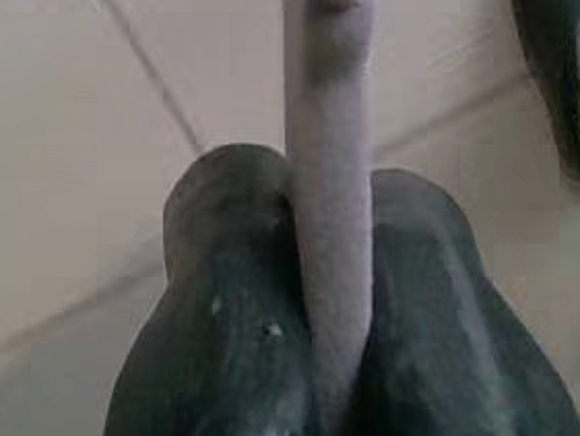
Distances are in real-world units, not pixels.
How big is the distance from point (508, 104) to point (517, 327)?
1.916 ft

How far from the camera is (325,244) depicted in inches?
2.74

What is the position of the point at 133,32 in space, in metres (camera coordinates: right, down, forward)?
(-0.127, -0.149, 0.655)

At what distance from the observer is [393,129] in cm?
64.8

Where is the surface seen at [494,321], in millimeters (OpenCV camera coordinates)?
(16, 8, 67)

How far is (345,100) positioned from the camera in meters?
0.07

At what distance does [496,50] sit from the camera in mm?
614

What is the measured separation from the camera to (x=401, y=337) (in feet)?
0.21

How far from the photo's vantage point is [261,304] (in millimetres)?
66

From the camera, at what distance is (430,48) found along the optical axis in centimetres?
62.0

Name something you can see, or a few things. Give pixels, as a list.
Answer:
- hanger (316, 91)

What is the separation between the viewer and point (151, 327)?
0.07 m
